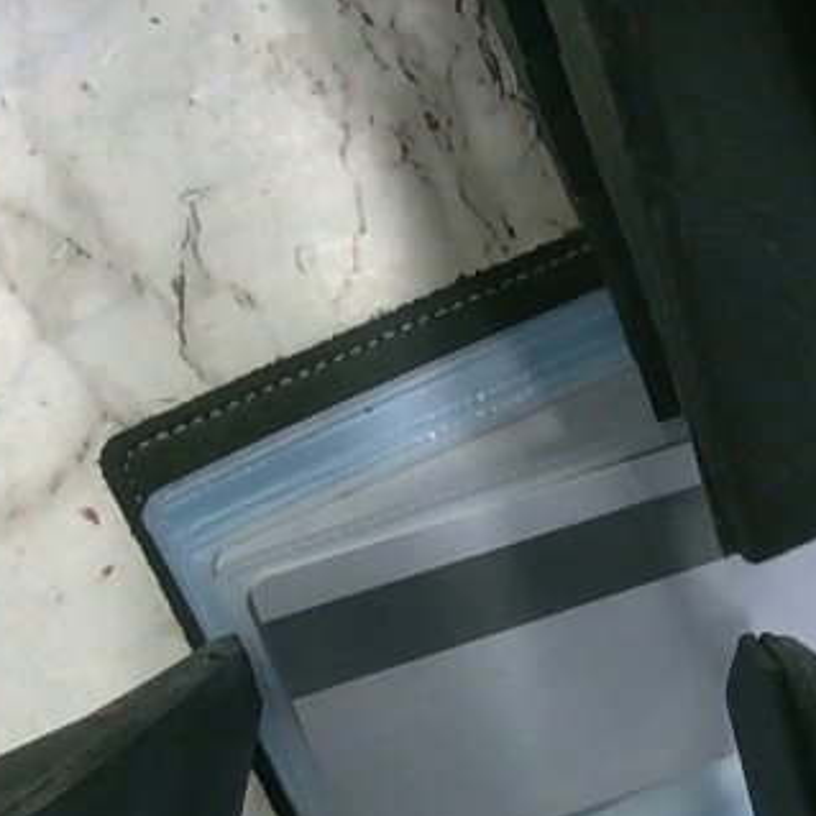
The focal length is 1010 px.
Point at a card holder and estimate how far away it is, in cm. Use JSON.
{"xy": [448, 535], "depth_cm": 15.7}
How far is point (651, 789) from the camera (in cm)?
17.0
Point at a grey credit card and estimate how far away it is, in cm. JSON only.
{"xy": [500, 666], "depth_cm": 16.0}
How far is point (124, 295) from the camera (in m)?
0.16
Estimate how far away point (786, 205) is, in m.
0.10
